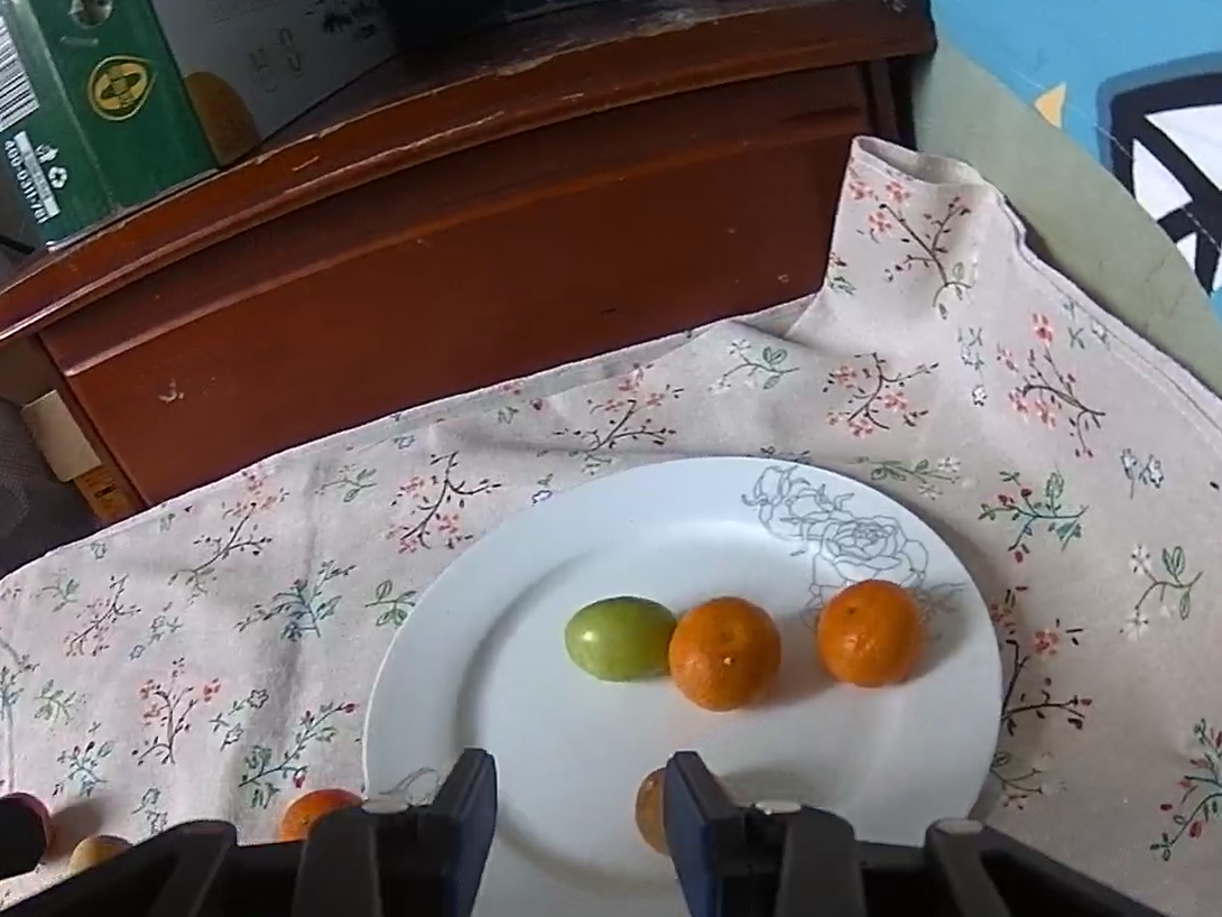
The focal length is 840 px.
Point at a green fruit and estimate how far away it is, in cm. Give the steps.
Pixel: (619, 637)
Opposite edges: (565, 638), (669, 638)
Apparent size = 669 - 565 = 104 px
True size ≈ 3.4 cm
Depth = focal length * true size / apparent size = 840 * 3.4 / 104 = 27.5 cm
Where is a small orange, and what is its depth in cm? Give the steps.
Pixel: (725, 652)
Opposite edges: (669, 667), (779, 640)
Apparent size = sqrt((779 - 669)^2 + (667 - 640)^2) = 113 px
True size ≈ 3.4 cm
Depth = focal length * true size / apparent size = 840 * 3.4 / 113 = 25.3 cm
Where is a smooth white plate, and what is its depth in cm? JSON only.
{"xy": [575, 900], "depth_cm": 21.9}
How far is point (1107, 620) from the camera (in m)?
0.235
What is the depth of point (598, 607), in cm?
26.8
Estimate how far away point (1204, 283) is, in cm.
15.8
